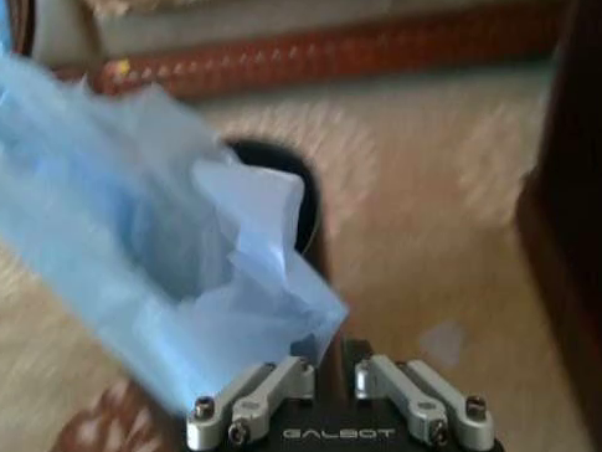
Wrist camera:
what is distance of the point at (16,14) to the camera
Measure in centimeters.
91.1
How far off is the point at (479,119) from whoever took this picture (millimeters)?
870
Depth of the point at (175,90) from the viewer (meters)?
0.968
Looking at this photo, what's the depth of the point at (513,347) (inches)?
21.3
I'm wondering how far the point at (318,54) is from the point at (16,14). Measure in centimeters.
69.0
